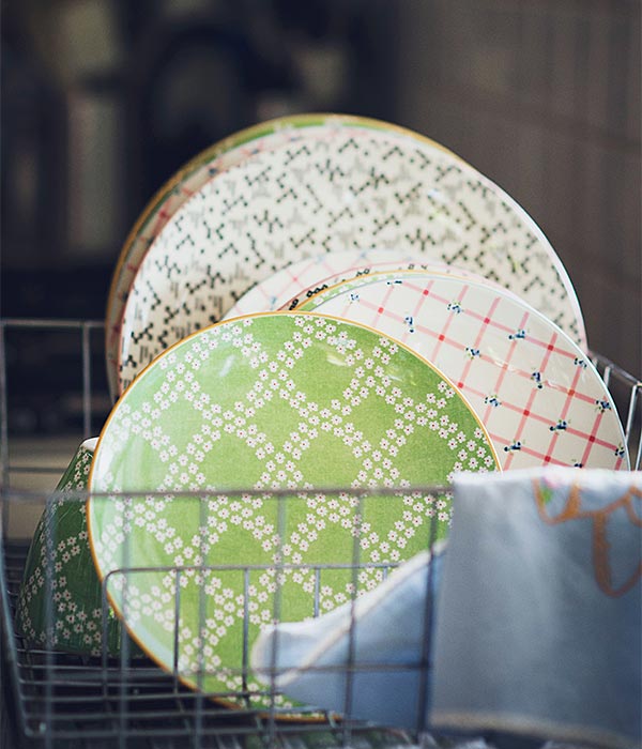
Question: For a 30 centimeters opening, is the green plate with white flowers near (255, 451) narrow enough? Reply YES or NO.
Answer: YES

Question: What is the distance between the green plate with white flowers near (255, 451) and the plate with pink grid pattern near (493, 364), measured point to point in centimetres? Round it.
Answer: 16 centimeters

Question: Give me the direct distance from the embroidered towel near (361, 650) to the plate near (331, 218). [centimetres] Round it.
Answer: 38 centimeters

